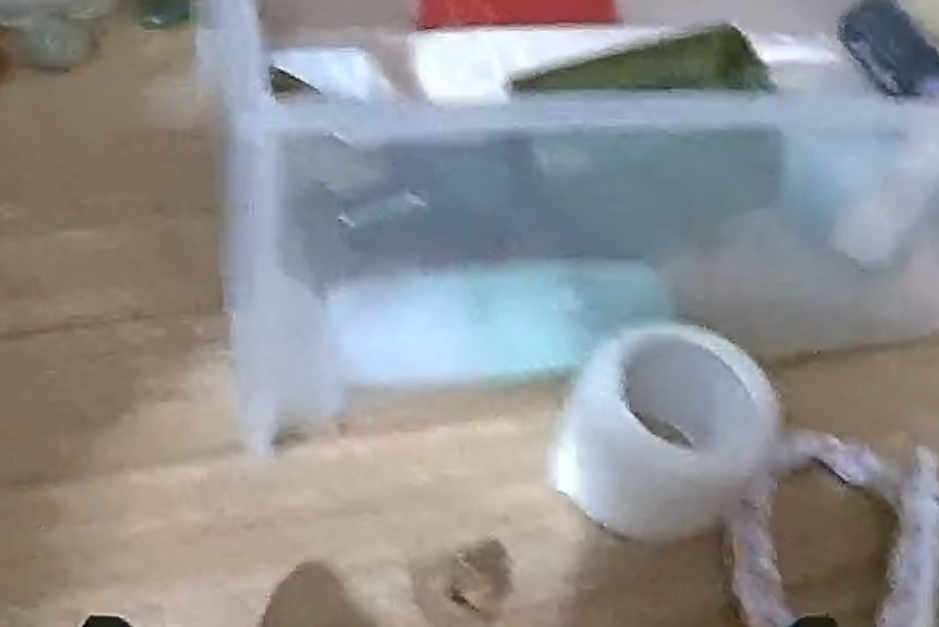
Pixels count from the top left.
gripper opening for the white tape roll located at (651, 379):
0.04 m.
